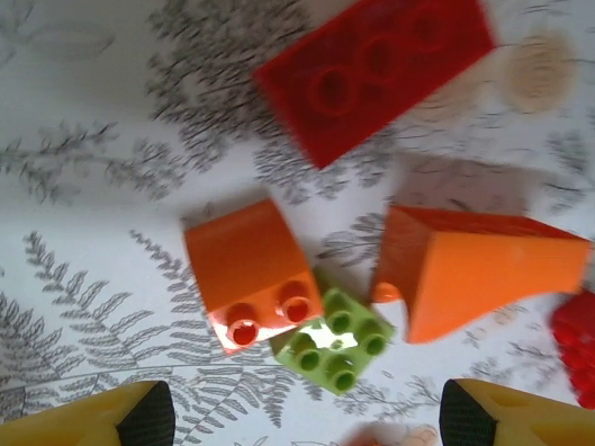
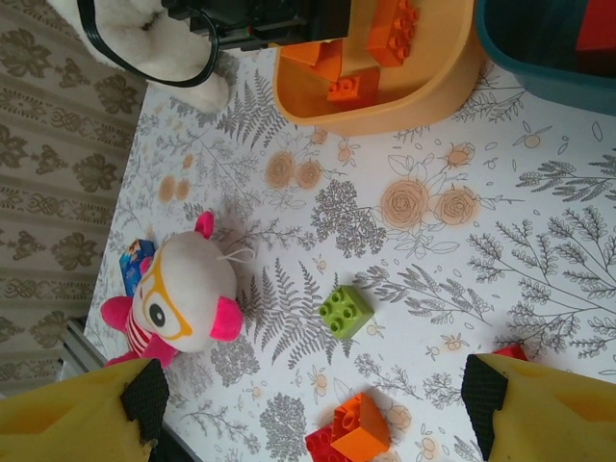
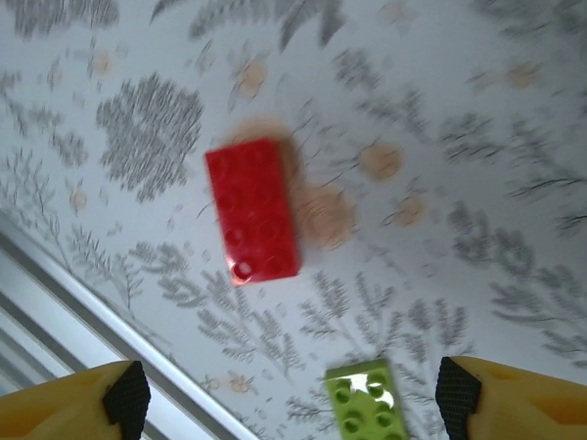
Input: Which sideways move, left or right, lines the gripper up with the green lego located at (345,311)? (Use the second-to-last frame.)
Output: right
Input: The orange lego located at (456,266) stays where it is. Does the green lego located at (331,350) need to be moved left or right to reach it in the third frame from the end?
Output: right
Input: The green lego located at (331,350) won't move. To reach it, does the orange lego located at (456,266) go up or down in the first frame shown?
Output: down
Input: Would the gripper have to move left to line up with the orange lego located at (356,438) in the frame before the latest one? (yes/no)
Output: no
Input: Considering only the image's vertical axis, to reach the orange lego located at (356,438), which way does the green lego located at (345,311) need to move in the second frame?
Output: down
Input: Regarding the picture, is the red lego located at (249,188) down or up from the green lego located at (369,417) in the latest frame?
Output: up
